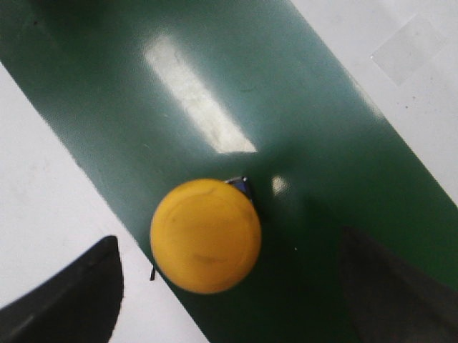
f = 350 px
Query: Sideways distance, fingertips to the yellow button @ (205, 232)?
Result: left 10 millimeters
